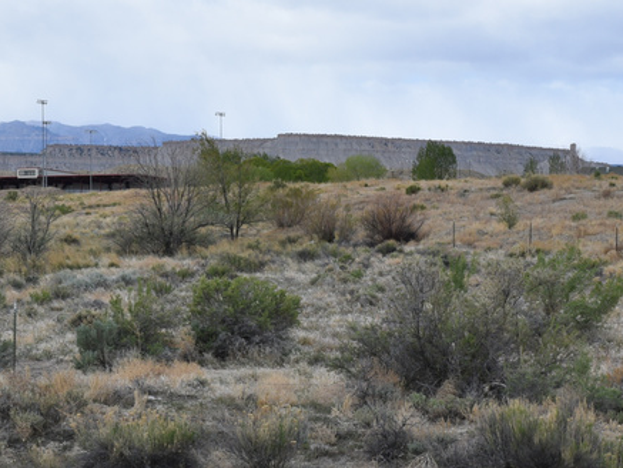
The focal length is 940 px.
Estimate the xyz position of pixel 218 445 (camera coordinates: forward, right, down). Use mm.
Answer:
(8320, -823, 1889)

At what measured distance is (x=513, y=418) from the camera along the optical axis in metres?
8.06

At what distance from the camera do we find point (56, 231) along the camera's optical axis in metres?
32.8

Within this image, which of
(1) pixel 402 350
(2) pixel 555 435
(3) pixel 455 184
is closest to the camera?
(2) pixel 555 435

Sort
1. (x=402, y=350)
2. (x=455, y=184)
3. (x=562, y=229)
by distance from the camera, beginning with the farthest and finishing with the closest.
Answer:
(x=455, y=184), (x=562, y=229), (x=402, y=350)

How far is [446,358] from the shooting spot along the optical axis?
11.4m

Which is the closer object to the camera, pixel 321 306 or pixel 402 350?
pixel 402 350

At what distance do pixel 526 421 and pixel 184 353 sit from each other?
676 centimetres

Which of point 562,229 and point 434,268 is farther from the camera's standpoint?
point 562,229

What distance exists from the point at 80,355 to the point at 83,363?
45cm

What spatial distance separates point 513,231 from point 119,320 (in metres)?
18.6

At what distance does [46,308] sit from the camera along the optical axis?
59.3ft

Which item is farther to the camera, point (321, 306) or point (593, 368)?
point (321, 306)

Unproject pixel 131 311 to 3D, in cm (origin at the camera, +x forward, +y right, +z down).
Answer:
(1438, -271, 119)

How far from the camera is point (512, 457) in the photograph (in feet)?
25.6

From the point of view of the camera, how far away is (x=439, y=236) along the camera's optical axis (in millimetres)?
29887

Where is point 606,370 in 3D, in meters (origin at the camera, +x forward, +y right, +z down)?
(12.58, 4.04, 1.86)

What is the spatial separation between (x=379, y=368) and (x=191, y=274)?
1166 cm

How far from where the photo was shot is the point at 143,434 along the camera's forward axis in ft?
26.1

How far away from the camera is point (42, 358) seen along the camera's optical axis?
1365 centimetres

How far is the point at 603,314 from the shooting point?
14.4 metres

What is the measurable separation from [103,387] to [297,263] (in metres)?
14.2

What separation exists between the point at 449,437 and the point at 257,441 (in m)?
1.90
